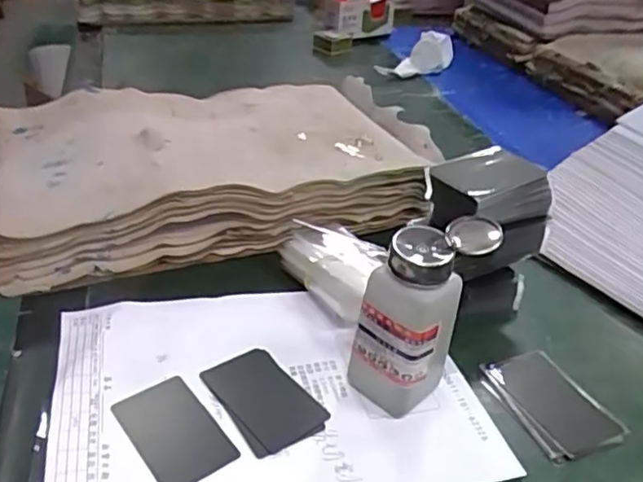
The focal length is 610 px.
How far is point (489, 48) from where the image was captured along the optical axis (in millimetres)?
1251

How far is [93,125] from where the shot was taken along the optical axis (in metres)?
0.603

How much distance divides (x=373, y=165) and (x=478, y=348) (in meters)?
0.199

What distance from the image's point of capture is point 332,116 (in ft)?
2.316

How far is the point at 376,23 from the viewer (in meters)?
1.394

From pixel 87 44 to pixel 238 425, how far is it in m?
0.897

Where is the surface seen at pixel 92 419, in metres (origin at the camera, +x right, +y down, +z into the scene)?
(-0.153, 0.119, 0.402)

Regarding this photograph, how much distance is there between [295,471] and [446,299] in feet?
0.477

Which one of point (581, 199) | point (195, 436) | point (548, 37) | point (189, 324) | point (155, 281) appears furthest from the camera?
point (548, 37)

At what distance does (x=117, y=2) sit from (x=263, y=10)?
30.7 cm

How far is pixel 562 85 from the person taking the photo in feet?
3.417

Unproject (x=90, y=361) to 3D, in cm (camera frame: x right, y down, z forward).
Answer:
(-16.8, 8.8, 43.9)

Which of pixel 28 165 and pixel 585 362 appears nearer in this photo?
pixel 585 362

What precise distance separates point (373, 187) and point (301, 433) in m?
0.262

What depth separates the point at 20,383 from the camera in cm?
44.3

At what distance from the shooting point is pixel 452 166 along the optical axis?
50.2 centimetres

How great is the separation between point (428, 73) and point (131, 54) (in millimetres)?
570

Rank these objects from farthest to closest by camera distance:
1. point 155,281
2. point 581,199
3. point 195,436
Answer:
point 581,199 → point 155,281 → point 195,436

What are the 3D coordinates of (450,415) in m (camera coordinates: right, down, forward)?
(0.090, 0.123, 0.437)

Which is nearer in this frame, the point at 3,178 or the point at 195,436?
the point at 195,436

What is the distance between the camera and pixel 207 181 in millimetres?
506

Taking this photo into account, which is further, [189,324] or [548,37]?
[548,37]

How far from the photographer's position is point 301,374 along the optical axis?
45.6 cm
